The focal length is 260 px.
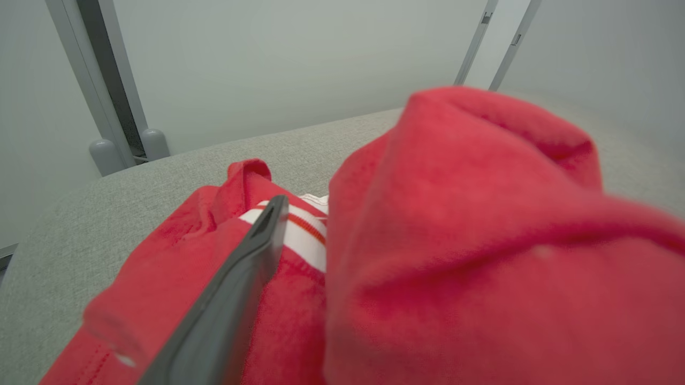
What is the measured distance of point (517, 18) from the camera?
82.6 centimetres

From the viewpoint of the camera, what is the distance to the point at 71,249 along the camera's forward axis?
18.0 centimetres

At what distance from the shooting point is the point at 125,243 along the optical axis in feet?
0.594

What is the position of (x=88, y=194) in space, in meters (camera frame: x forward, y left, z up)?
(0.231, 0.233, -0.003)

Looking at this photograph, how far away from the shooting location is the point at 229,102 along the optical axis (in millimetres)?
547

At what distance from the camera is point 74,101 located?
38.5cm

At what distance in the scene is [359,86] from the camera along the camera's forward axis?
0.751m

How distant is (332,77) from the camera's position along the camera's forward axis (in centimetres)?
67.2

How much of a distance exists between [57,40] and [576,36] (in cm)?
118.0

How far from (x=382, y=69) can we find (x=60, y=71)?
2.285ft

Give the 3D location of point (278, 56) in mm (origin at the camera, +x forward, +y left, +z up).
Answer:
(553, 134, 286)

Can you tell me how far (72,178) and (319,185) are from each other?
19.53 inches

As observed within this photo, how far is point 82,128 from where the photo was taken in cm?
41.1

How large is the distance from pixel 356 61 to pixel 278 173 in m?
0.558

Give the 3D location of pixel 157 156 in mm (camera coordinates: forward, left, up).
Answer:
(513, 366, 68)

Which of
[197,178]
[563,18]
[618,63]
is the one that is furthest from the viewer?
[563,18]

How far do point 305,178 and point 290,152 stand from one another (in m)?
0.058

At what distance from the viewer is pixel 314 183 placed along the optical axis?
24.1cm

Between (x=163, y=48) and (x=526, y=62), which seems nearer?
(x=163, y=48)

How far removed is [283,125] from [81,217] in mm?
505

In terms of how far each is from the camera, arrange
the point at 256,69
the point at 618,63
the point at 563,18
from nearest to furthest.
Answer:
the point at 256,69 → the point at 618,63 → the point at 563,18

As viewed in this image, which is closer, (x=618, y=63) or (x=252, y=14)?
(x=252, y=14)
